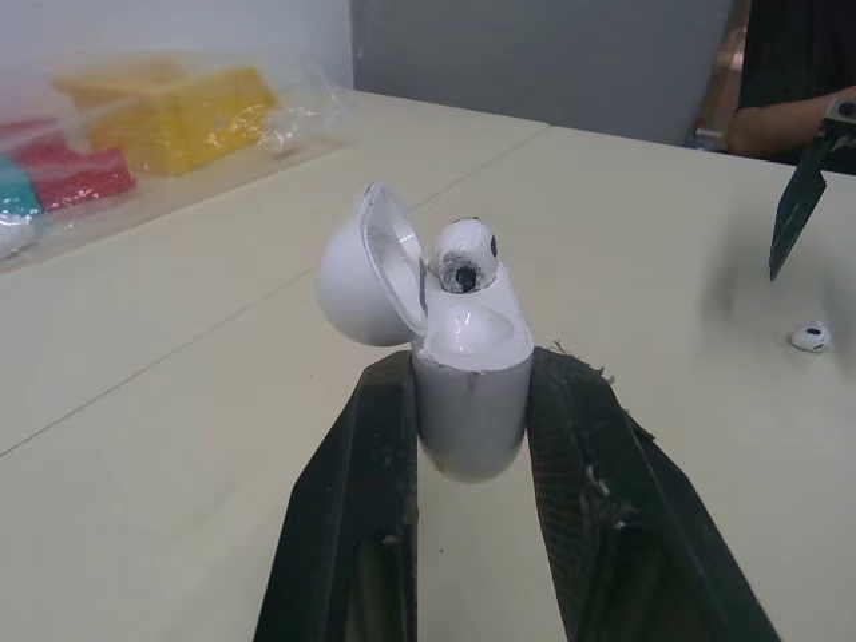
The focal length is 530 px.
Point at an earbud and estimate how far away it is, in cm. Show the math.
Pixel: (464, 261)
Edge pixels: (464, 220), (464, 292)
Apparent size = 292 - 220 = 72 px
Physical size ≈ 1.3 cm
Depth = focal length * physical size / apparent size = 530 * 1.3 / 72 = 9.6 cm
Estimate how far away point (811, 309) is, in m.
0.32
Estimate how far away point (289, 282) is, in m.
0.34
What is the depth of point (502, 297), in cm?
9.0
